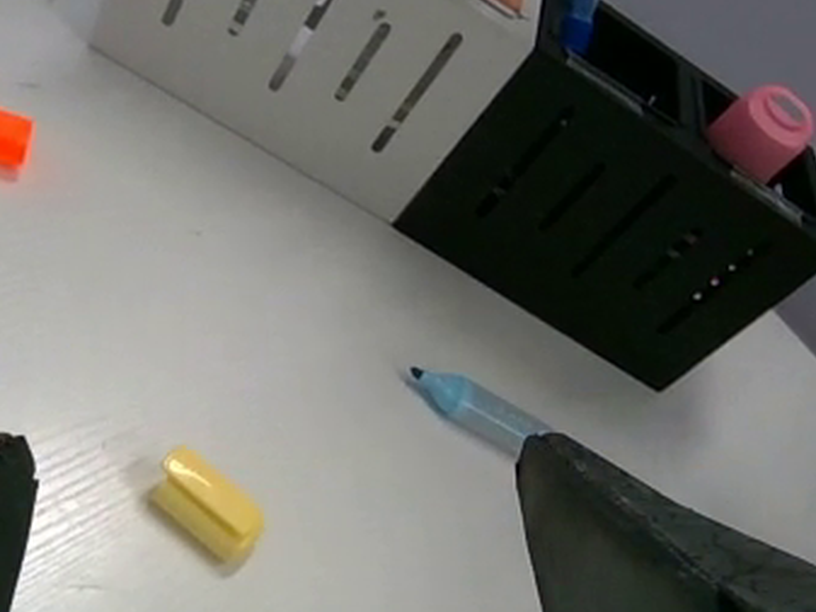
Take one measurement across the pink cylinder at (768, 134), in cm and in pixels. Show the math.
Real size: about 4.3 cm
Endpoints: (734, 100), (794, 160)
Size in the image = sqrt((794 - 734)^2 + (160 - 100)^2) = 85 px
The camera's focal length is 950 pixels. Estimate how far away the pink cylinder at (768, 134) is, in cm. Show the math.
Depth = focal length * real size / size in the image = 950 * 4.3 / 85 = 48.1 cm
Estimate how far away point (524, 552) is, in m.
0.426
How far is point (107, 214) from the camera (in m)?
0.425
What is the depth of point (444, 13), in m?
0.438
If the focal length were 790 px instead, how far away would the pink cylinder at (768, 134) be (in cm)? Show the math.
Depth = focal length * real size / size in the image = 790 * 4.3 / 85 = 40.0 cm
